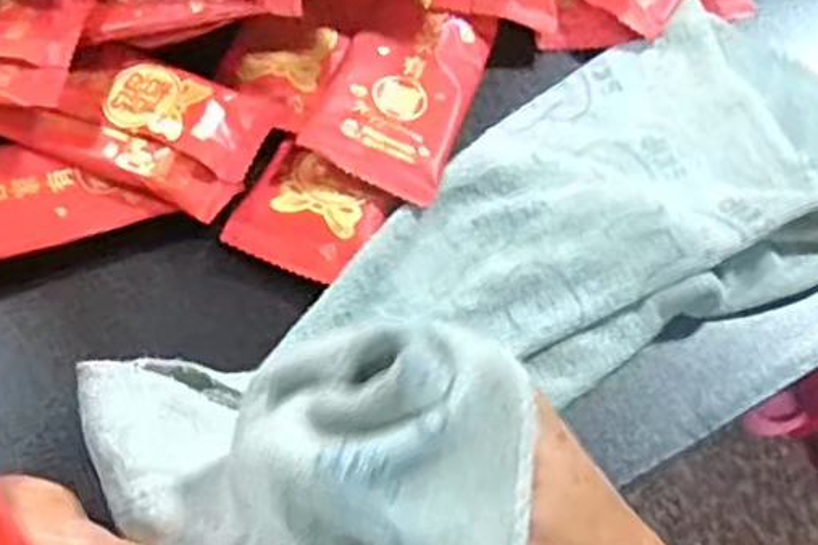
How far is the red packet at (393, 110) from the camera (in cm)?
32.0
